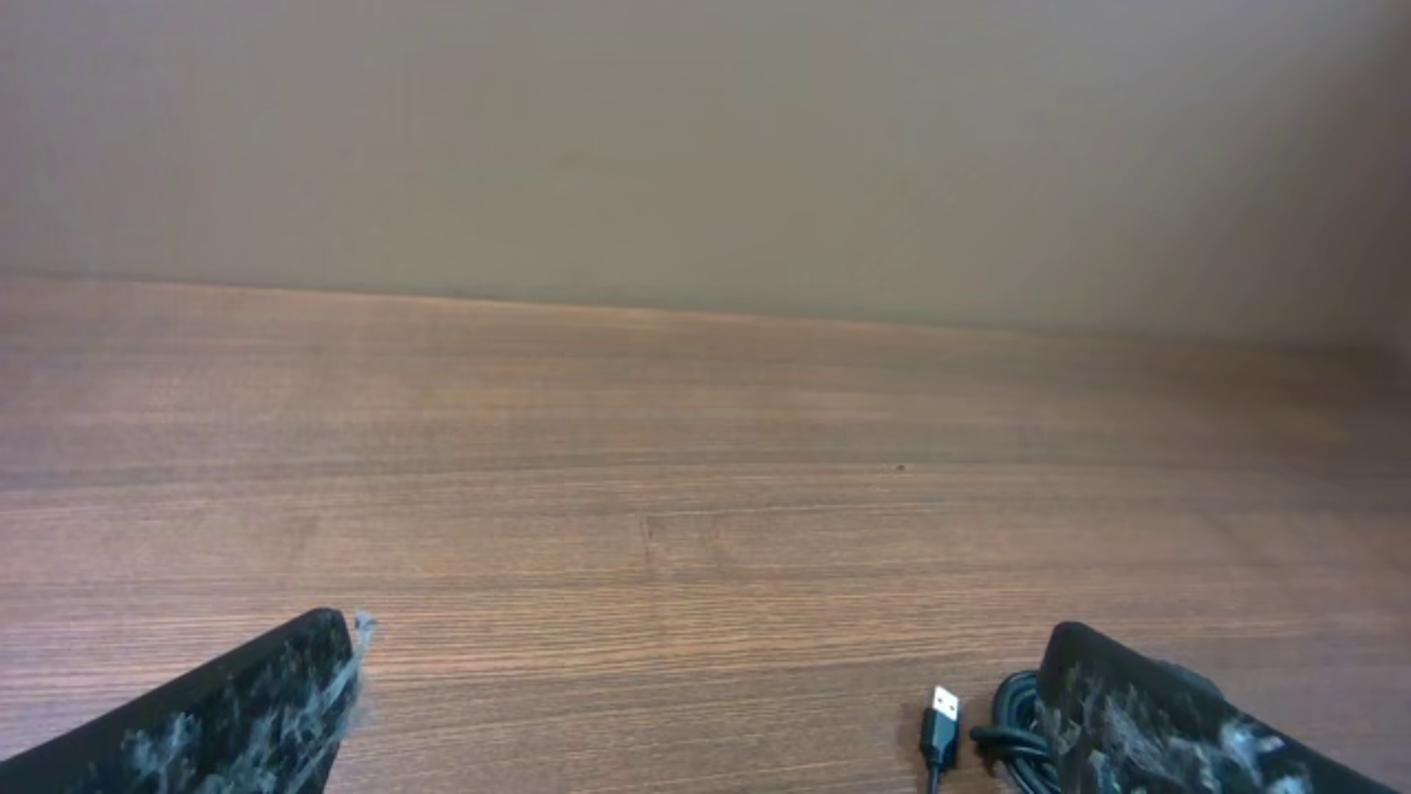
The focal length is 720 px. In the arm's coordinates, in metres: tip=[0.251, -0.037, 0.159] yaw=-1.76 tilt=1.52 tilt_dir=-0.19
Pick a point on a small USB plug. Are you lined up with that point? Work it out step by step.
Small USB plug: at (942, 715)
Going straight down, the gripper lands: below the picture
Offset right in the picture ≈ 0.118 m
Offset up in the picture ≈ 0.124 m
Picture right, in the arm's axes = (cos(yaw), sin(yaw)) = (cos(-1.76), sin(-1.76)) = (-0.188, -0.982)
Picture up, in the arm's axes = (-sin(yaw), cos(yaw)) = (0.982, -0.188)
Move = offset right × picture right + offset up × picture up = 0.118 × (-0.188, -0.982) + 0.124 × (0.982, -0.188) = (0.100, -0.139) m
Goal = tip + move = (0.251, -0.037) + (0.100, -0.139) = (0.351, -0.176) m
Distance to move = √(0.100² + (-0.139)²) = 0.171 m
Lined up (within 0.02 m)? 0.171 ≥ 0.02, so no
